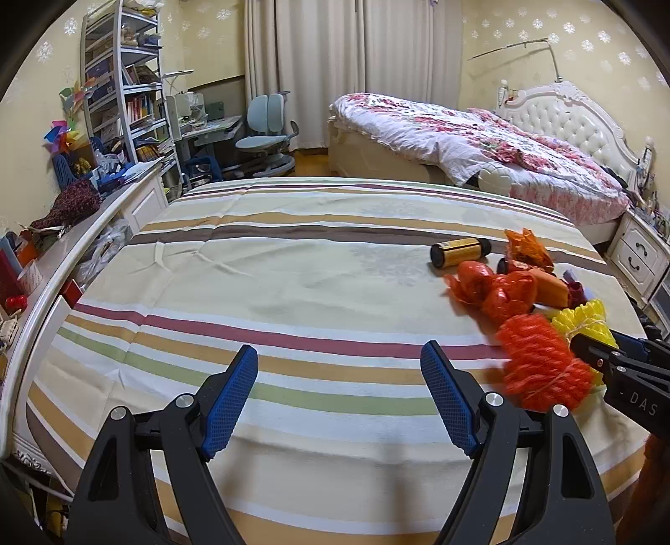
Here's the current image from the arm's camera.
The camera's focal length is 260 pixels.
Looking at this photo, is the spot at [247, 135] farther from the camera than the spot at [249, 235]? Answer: Yes
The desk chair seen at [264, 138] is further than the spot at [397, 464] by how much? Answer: 183.8cm
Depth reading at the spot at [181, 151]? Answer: 147.5cm
